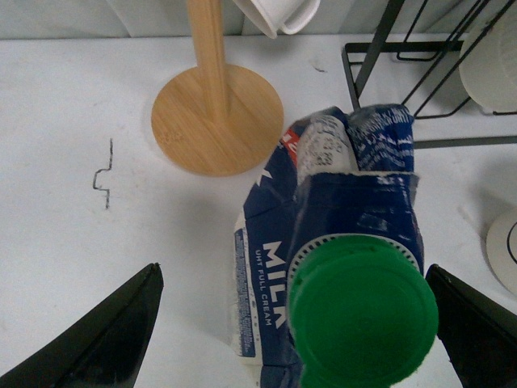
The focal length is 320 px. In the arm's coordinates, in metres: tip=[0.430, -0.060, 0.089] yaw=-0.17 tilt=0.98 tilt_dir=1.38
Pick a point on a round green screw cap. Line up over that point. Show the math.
Round green screw cap: pixel (363, 310)
Where the gripper would land: (286, 266)
Offset right in the picture: about 0.011 m
Offset up in the picture: about -0.017 m
Picture right, in the arm's axes = (cos(yaw), sin(yaw)) = (cos(-0.17), sin(-0.17)) = (0.986, -0.169)
Picture up, in the arm's axes = (-sin(yaw), cos(yaw)) = (0.169, 0.986)
Move = offset right * picture right + offset up * picture up = 0.011 * (0.986, -0.169) + (-0.017) * (0.169, 0.986) = (0.008, -0.019) m
Target = tip + move = (0.430, -0.060) + (0.008, -0.019) = (0.438, -0.079) m
Distance to move = sqrt(0.008^2 + (-0.019)^2) = 0.021 m
Lined up before the move (within 0.02 m)? 0.021 >= 0.02, so no
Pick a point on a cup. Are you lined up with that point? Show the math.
Cup: pixel (287, 16)
Where the gripper would land: (286, 266)
Offset right in the picture: about 0.010 m
Offset up in the picture: about 0.182 m
Picture right, in the arm's axes = (cos(yaw), sin(yaw)) = (cos(-0.17), sin(-0.17)) = (0.986, -0.169)
Picture up, in the arm's axes = (-sin(yaw), cos(yaw)) = (0.169, 0.986)
Move = offset right * picture right + offset up * picture up = 0.010 * (0.986, -0.169) + 0.182 * (0.169, 0.986) = (0.041, 0.178) m
Target = tip + move = (0.430, -0.060) + (0.041, 0.178) = (0.471, 0.118) m
Distance to move = sqrt(0.041^2 + 0.178^2) = 0.183 m
Lined up (within 0.02 m)? 0.183 >= 0.02, so no
